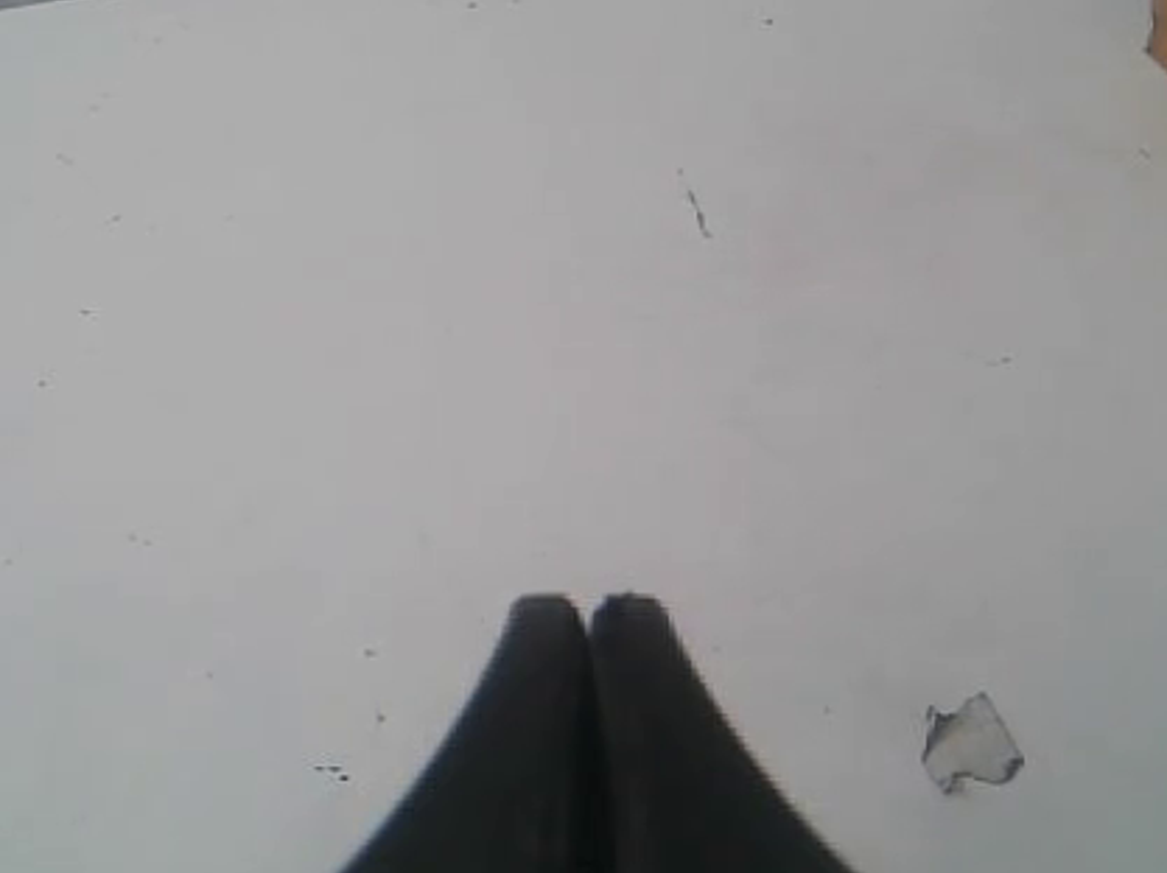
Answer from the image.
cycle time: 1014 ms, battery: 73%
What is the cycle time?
The cycle time is 1014 ms.
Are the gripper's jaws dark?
Yes, they are.
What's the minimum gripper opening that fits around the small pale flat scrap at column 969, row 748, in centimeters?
1.9 centimeters.
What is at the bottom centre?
It is a pair of gripper fingers.
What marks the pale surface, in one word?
Scratches
